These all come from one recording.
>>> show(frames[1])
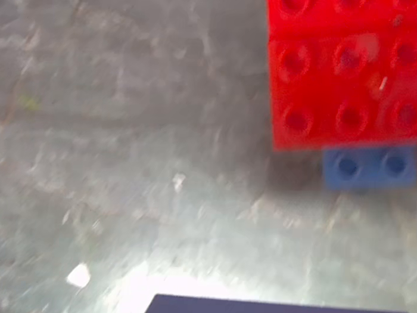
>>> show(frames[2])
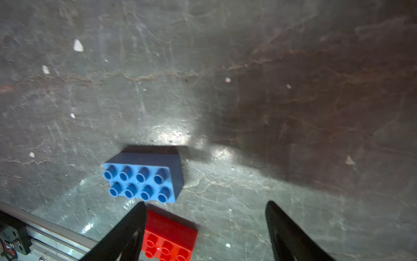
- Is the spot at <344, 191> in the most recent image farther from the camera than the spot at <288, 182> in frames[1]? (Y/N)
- N.
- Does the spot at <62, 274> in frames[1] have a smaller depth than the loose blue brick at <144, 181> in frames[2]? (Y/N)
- N.
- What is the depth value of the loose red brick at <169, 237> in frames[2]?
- Around 0.141 metres.
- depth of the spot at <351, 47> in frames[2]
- Around 0.079 metres.
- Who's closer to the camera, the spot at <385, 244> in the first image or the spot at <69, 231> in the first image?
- The spot at <385, 244> in the first image.
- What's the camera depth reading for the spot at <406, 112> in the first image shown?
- Around 0.111 metres.
